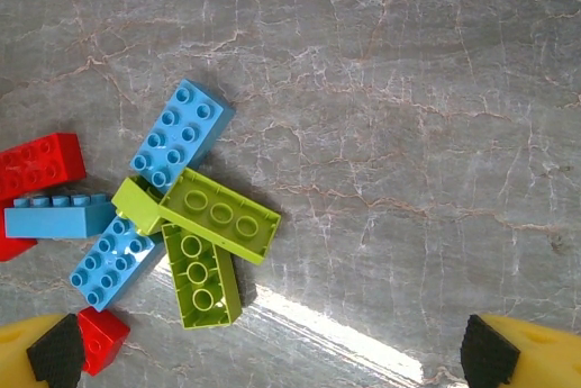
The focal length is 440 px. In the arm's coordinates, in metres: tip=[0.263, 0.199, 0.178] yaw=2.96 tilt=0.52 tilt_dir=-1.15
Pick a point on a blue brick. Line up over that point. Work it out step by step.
Blue brick: at (196, 116)
Where the gripper would land: (360, 223)
Gap right in the picture ≈ -0.091 m
Gap up in the picture ≈ 0.062 m
Picture right, in the arm's axes = (cos(yaw), sin(yaw)) = (cos(2.96), sin(2.96)) = (-0.984, 0.181)
Picture up, in the arm's axes = (-sin(yaw), cos(yaw)) = (-0.181, -0.984)
Move = gap right × picture right + gap up × picture up = -0.091 × (-0.984, 0.181) + 0.062 × (-0.181, -0.984) = (0.078, -0.077) m
Target = tip + move = (0.263, 0.199) + (0.078, -0.077) = (0.341, 0.122) m
Distance to move = √(0.078² + (-0.077)²) = 0.110 m
Lined up already (within 0.02 m)? 0.110 ≥ 0.02, so no
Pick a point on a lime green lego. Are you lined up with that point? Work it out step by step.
Lime green lego: at (203, 277)
Where the gripper would land: (360, 223)
Gap right in the picture ≈ -0.089 m
Gap up in the picture ≈ -0.034 m
Picture right, in the arm's axes = (cos(yaw), sin(yaw)) = (cos(2.96), sin(2.96)) = (-0.984, 0.181)
Picture up, in the arm's axes = (-sin(yaw), cos(yaw)) = (-0.181, -0.984)
Move = gap right × picture right + gap up × picture up = -0.089 × (-0.984, 0.181) + (-0.034) × (-0.181, -0.984) = (0.094, 0.017) m
Target = tip + move = (0.263, 0.199) + (0.094, 0.017) = (0.357, 0.216) m
Distance to move = √(0.094² + 0.017²) = 0.096 m
Lined up (within 0.02 m)? 0.096 ≥ 0.02, so no
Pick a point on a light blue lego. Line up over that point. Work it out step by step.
Light blue lego: at (121, 254)
Where the gripper would land: (360, 223)
Gap right in the picture ≈ -0.142 m
Gap up in the picture ≈ -0.022 m
Picture right, in the arm's axes = (cos(yaw), sin(yaw)) = (cos(2.96), sin(2.96)) = (-0.984, 0.181)
Picture up, in the arm's axes = (-sin(yaw), cos(yaw)) = (-0.181, -0.984)
Move = gap right × picture right + gap up × picture up = -0.142 × (-0.984, 0.181) + (-0.022) × (-0.181, -0.984) = (0.144, -0.004) m
Target = tip + move = (0.263, 0.199) + (0.144, -0.004) = (0.407, 0.195) m
Distance to move = √(0.144² + (-0.004)²) = 0.144 m
Lined up already (within 0.02 m)? 0.144 ≥ 0.02, so no
